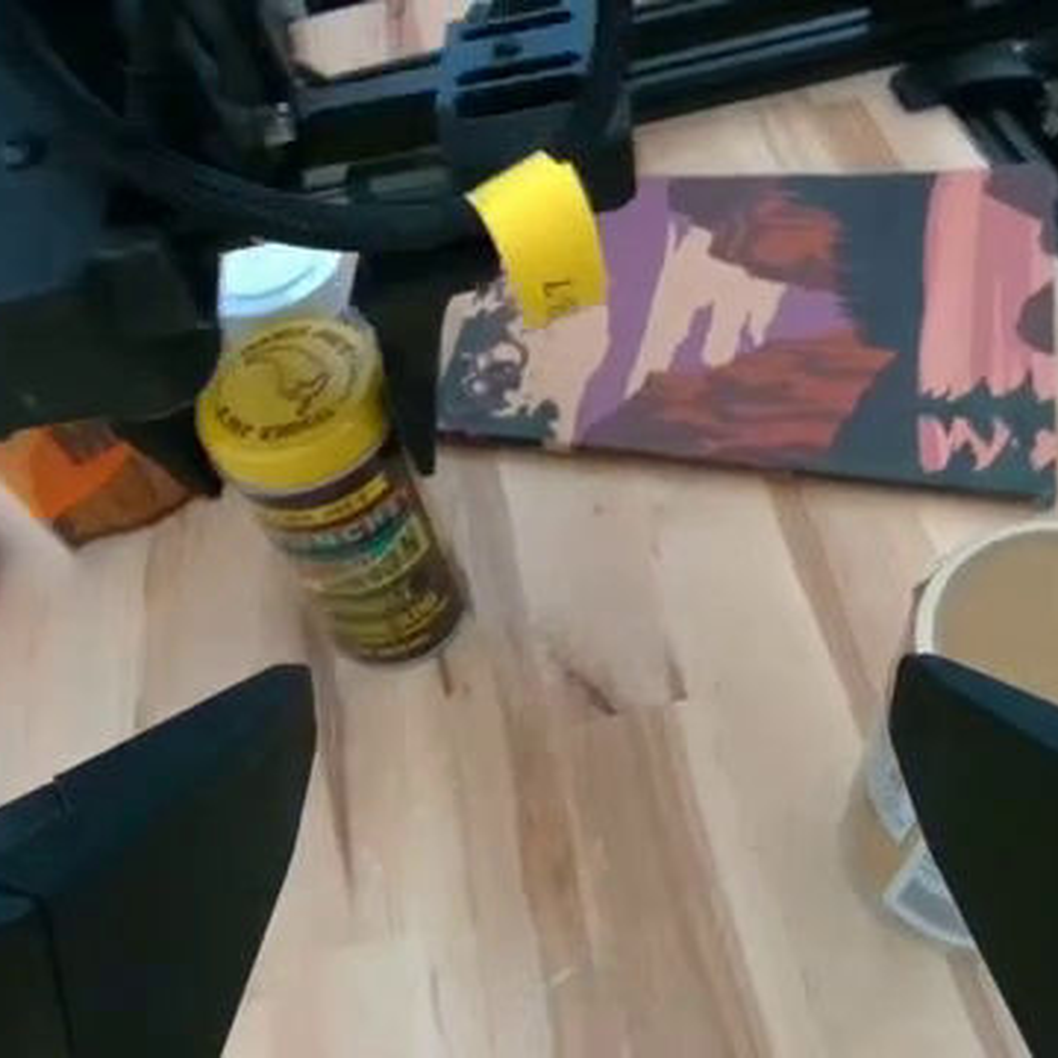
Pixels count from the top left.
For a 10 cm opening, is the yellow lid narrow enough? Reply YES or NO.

YES

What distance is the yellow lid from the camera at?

22.6 cm

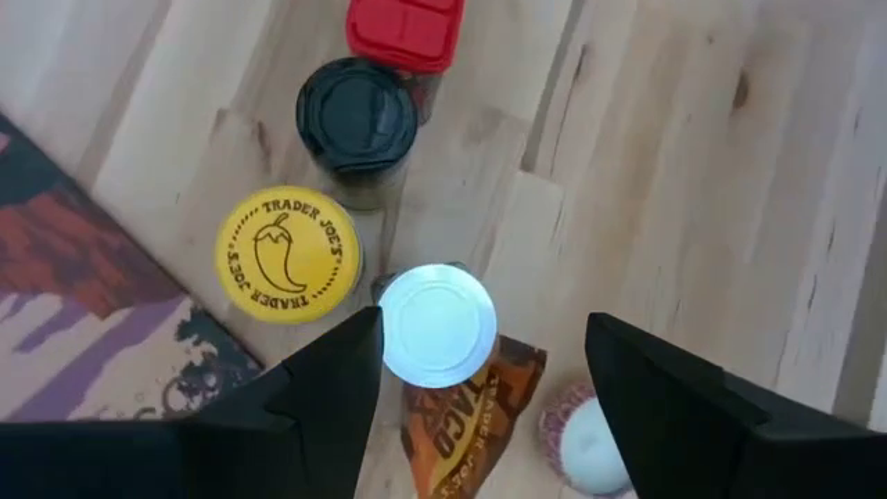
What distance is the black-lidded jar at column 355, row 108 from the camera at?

16.3 cm

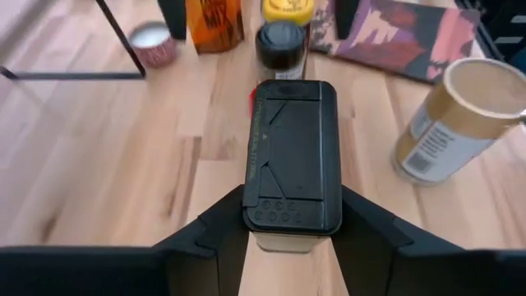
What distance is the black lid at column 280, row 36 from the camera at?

23.0 cm

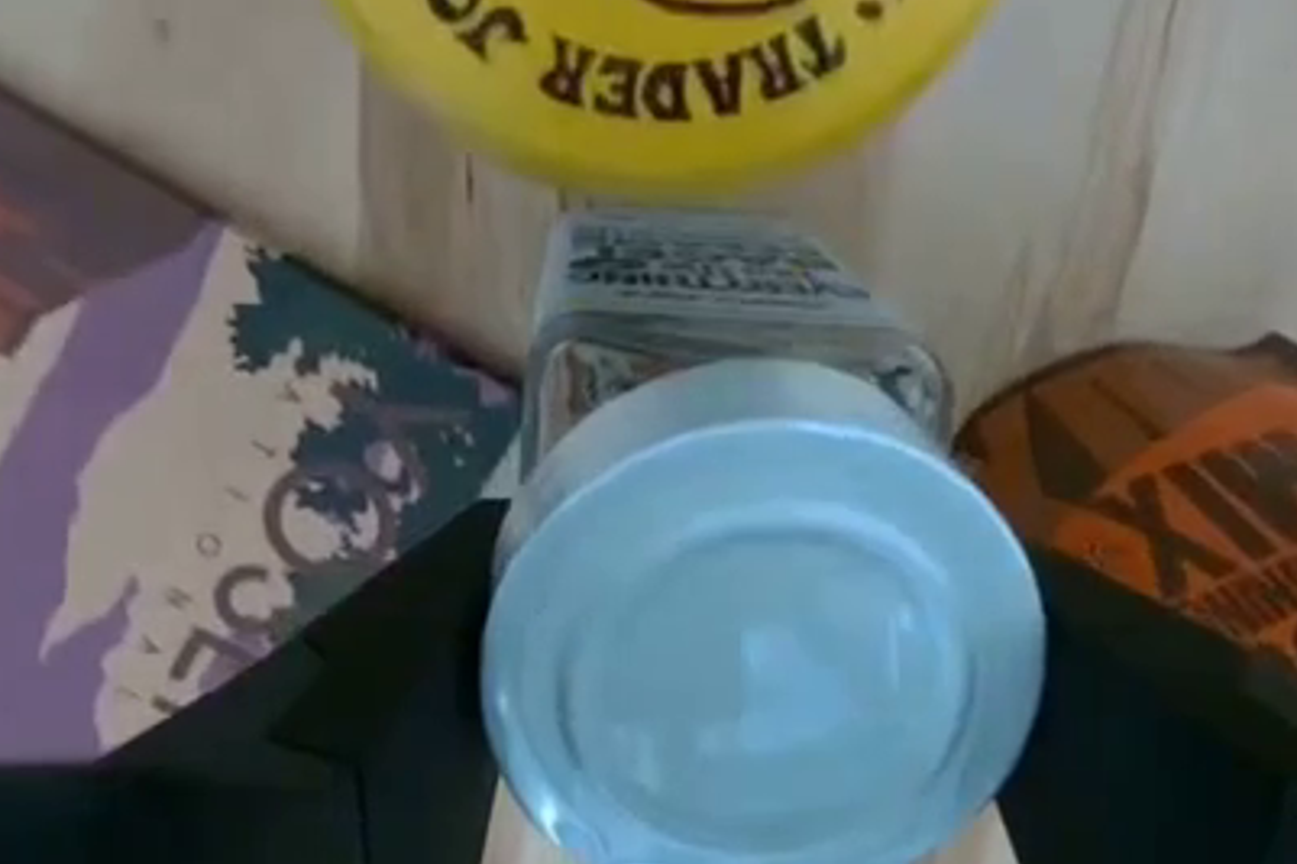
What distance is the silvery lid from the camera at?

7.9 cm

